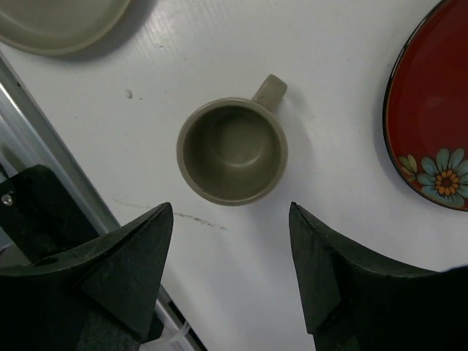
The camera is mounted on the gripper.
**Horizontal direction for moving the cup to the glossy red floral plate at pixel (426,96)? (left/right)**
Right

**Is the cup narrow enough for a 0.052 m grip?**
No

